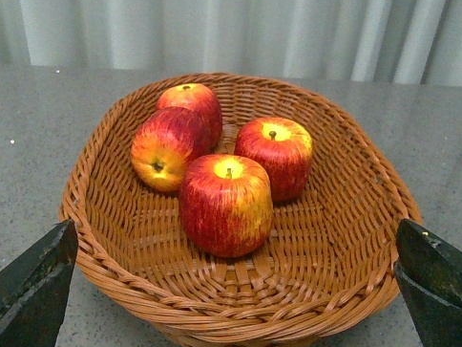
How should I move, left or right, to get my gripper in line with the apple basket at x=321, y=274?
=> right
Can you tell how far the red-and-yellow apple at x=172, y=138 is from the camera? No need to be exact. Write numbers in words.
=> thirty-one centimetres
Test item: indicate whether the red-and-yellow apple at x=172, y=138 is located left or right of the gripper.
=> left
Looking down the gripper's axis, how far ahead of the tips is the apple basket? No need to be exact. Write numbers in words.
=> eleven centimetres
